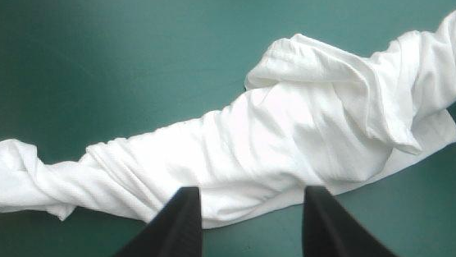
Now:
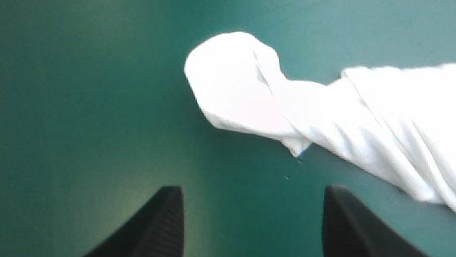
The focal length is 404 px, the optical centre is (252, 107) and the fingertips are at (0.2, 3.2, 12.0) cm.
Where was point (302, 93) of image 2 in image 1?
[54, 169]
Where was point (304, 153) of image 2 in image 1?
[70, 216]
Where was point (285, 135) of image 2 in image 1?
[46, 205]
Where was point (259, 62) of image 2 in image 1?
[22, 157]
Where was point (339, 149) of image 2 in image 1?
[88, 203]
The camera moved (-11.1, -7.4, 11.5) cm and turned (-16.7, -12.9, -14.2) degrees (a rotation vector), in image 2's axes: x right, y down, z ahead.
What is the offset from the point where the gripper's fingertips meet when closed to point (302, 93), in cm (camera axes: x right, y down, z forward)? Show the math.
Match in image 1: (54, 169)
Lens distortion: small
With the camera's turn undone = (54, 169) rotated by (16.7, 12.9, 14.2) degrees = (161, 14)
Shift in x = 161 - 302 = -141 px
Pixels from centre = 161 - 252 = -91 px
Depth = (focal length * move right - pixels from centre * move ahead) / shift = (404 * (-11.1) - (-91) * 11.5) / (-141) = (-4484.4 - (-1046.5)) / (-141) = -3437.9 / (-141) = 24.4 cm
Right of the camera = (x - centre x) * depth / focal length = (302 - 252) * 24.4 / 404 = 3.0 cm
Down from the camera = (y - centre y) * depth / focal length = (93 - 107) * 24.4 / 404 = -0.8 cm
Offset = (right, down, depth) - fingertips = (3.0, -0.8, 24.4) - (0.2, 3.2, 12.0) = (2.8, -4.0, 12.4) cm
Between the fingers? no
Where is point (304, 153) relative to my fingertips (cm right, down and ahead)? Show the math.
Match in image 1: (70, 216)
Lens distortion: small
With the camera's turn undone = (70, 216) rotated by (16.7, 12.9, 14.2) degrees = (168, 60)
Shift in x = 168 - 304 = -136 px
Pixels from centre = 168 - 252 = -84 px
Depth = (focal length * move right - pixels from centre * move ahead) / shift = (404 * (-11.1) - (-84) * 11.5) / (-136) = (-4484.4 - (-966)) / (-136) = -3518.4 / (-136) = 25.9 cm
Right of the camera = (x - centre x) * depth / focal length = (304 - 252) * 25.9 / 404 = 3.3 cm
Down from the camera = (y - centre y) * depth / focal length = (153 - 107) * 25.9 / 404 = 2.9 cm
Offset = (right, down, depth) - fingertips = (3.3, 2.9, 25.9) - (0.2, 3.2, 12.0) = (3.1, -0.3, 13.9) cm
Between the fingers? no
